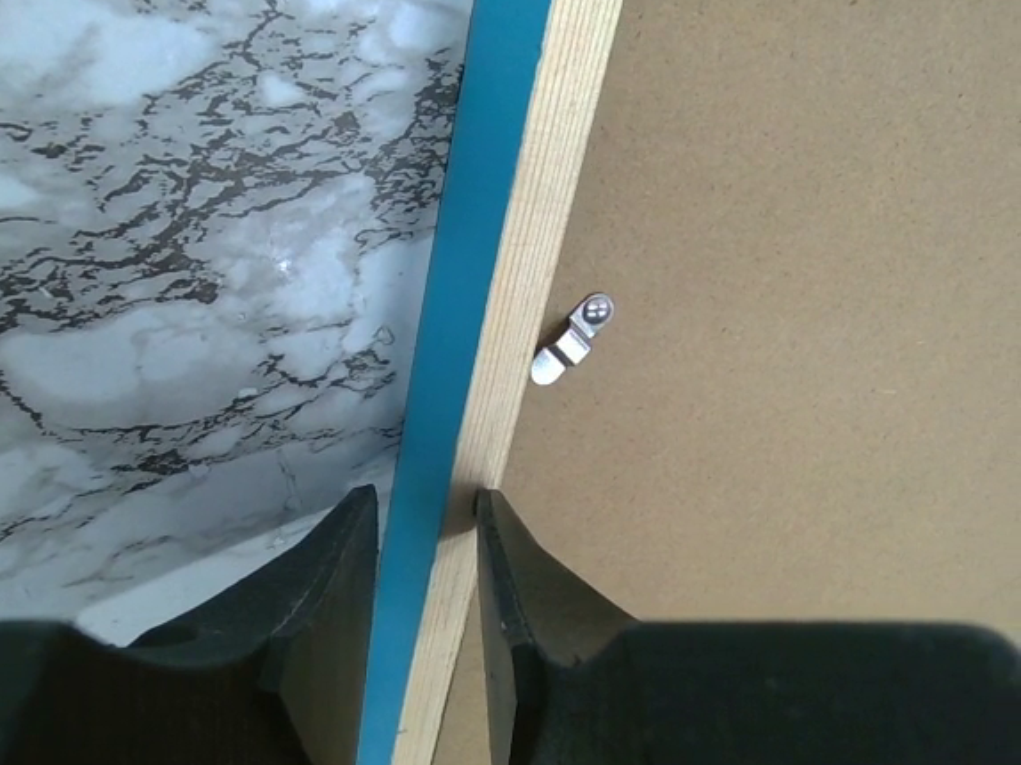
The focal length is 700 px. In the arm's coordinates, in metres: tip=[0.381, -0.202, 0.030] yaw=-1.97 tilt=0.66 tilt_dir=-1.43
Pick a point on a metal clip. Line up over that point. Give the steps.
Metal clip: at (591, 314)
Where the gripper would land: (419, 497)
Offset right in the picture ≈ 0.051 m
Offset up in the picture ≈ 0.029 m
Picture right, in the arm's axes = (cos(yaw), sin(yaw)) = (cos(-1.97), sin(-1.97)) = (-0.389, -0.921)
Picture up, in the arm's axes = (-sin(yaw), cos(yaw)) = (0.921, -0.389)
Move = offset right · picture right + offset up · picture up = 0.051 · (-0.389, -0.921) + 0.029 · (0.921, -0.389) = (0.007, -0.058) m
Target = tip + move = (0.381, -0.202) + (0.007, -0.058) = (0.388, -0.260) m
Length of the move = √(0.007² + (-0.058)²) = 0.058 m
Lined up before moving (within 0.02 m)? 0.058 ≥ 0.02, so no
